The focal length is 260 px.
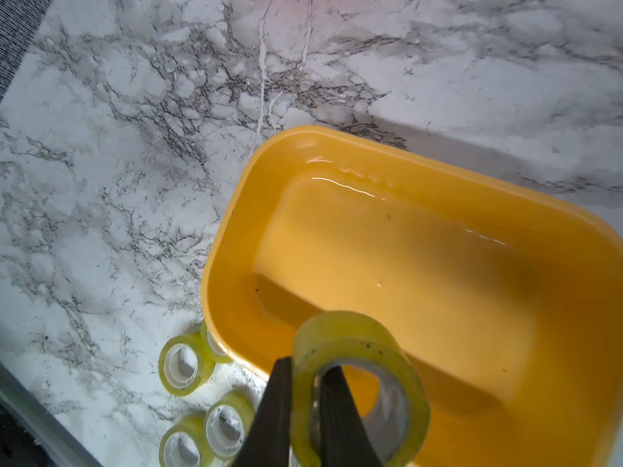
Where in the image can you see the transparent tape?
(344, 331)

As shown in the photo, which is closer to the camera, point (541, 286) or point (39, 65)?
point (541, 286)

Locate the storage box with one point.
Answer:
(385,162)

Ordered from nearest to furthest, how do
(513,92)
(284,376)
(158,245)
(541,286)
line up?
(284,376) < (541,286) < (513,92) < (158,245)

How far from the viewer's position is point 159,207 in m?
0.288

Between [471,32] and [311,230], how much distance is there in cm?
22.8

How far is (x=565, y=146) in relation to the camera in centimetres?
21.6

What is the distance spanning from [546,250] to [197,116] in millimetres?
344

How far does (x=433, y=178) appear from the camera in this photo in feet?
0.585

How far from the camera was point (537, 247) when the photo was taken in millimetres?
193

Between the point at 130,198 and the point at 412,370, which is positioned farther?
the point at 130,198

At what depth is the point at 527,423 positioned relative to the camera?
0.176m

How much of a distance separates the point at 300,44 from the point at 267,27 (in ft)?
0.160

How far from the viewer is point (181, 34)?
0.317m

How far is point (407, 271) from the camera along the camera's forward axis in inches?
8.76

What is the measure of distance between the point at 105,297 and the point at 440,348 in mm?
338

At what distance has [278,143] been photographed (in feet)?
0.647

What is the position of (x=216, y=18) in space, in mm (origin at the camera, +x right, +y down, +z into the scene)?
(-115, -242, 310)

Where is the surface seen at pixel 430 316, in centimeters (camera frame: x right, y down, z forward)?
(9.6, 6.2, 21.5)
